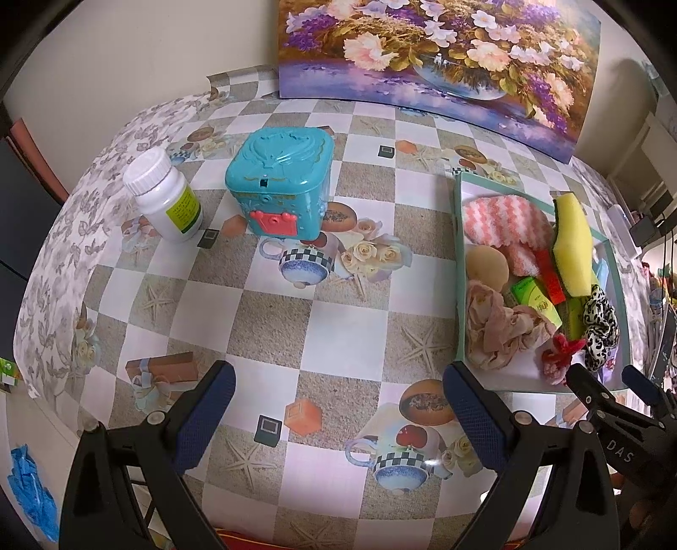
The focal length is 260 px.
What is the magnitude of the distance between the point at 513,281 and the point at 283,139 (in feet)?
0.846

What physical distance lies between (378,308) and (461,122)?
38.4 cm

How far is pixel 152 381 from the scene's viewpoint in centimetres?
19.4

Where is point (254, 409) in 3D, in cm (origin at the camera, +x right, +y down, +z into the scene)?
(-6.8, 9.8, 19.0)

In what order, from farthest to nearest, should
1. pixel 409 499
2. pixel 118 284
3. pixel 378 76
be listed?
1. pixel 378 76
2. pixel 118 284
3. pixel 409 499

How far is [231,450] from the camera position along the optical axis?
0.572ft

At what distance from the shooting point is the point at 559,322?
0.619 feet

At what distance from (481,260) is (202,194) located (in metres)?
0.328

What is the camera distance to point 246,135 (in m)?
0.325

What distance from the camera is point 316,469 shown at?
17.1 cm

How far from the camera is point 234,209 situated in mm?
268

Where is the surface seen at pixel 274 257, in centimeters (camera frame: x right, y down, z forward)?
(-6.1, -3.2, 24.4)

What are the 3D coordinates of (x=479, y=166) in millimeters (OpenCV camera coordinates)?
(203, -176, 299)

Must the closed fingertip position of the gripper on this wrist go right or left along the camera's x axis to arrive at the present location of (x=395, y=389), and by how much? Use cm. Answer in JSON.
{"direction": "right", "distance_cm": 4.8}

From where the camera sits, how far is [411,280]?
0.234 m

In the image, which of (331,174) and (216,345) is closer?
(216,345)

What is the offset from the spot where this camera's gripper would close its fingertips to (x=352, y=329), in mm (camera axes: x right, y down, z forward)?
(13, -2, 86)

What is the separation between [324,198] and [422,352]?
157 millimetres

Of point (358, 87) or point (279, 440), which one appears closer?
point (279, 440)

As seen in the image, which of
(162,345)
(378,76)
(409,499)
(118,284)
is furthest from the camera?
(378,76)

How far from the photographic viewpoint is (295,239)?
245mm

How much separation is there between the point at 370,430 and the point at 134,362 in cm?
23.8

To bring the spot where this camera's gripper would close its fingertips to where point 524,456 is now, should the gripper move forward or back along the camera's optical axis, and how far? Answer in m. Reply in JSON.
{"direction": "back", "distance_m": 0.083}

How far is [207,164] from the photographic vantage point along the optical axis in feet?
0.993

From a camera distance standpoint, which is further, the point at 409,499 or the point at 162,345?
the point at 162,345

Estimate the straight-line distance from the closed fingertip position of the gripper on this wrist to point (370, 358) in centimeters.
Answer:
8.4
